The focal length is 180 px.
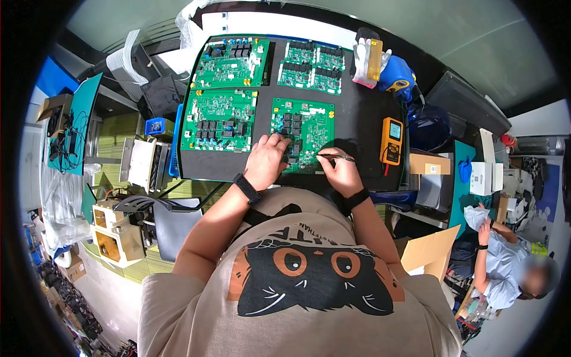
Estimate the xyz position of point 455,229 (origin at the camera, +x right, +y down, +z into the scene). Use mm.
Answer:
(726, 225, 586)

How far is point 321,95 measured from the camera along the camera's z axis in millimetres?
481

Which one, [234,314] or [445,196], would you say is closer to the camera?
[234,314]

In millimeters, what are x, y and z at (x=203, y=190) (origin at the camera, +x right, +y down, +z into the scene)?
(-681, 69, 1186)

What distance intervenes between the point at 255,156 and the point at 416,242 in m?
0.620

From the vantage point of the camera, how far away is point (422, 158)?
2.091 feet

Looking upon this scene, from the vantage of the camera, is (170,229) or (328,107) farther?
(170,229)

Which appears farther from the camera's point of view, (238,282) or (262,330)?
(238,282)

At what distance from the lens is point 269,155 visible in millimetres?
370

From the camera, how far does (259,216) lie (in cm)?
35.4

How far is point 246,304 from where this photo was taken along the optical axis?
0.148m

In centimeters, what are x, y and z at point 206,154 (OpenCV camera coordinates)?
(-24.3, -7.1, 43.5)

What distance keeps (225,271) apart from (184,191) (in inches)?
50.51

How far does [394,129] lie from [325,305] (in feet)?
1.708

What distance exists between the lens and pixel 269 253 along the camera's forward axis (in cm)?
20.4

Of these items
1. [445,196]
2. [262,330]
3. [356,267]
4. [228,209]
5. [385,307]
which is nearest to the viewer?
[262,330]

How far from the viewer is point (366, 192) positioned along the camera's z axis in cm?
40.0

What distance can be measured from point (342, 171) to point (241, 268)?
0.287 meters

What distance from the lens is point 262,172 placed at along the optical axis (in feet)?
1.184

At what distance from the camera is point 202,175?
44.1 cm

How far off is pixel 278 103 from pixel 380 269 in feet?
1.455

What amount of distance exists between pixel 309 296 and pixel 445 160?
89.2 centimetres

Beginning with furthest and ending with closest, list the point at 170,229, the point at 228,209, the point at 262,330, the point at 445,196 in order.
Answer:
the point at 445,196 > the point at 170,229 > the point at 228,209 > the point at 262,330
